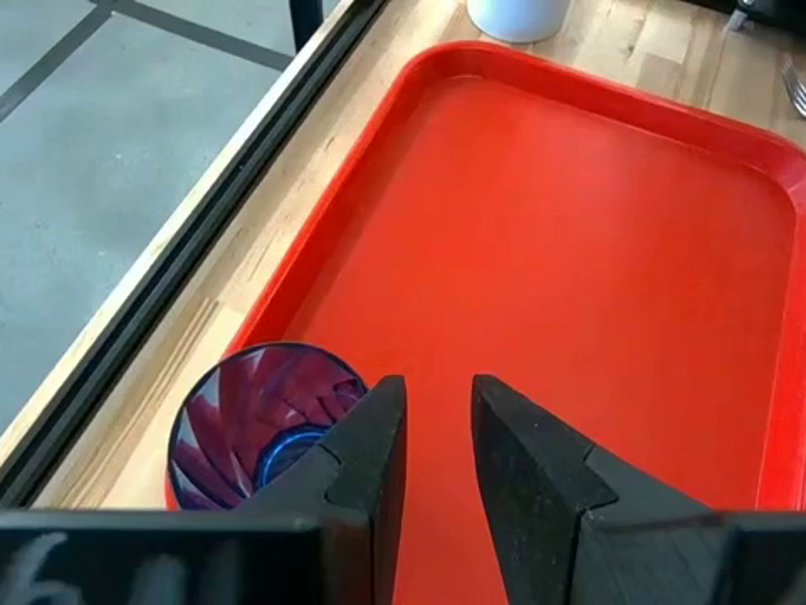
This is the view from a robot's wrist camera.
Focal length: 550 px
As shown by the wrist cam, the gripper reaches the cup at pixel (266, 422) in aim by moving down.
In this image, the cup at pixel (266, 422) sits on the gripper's left.
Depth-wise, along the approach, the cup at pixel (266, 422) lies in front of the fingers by 5.0 inches.
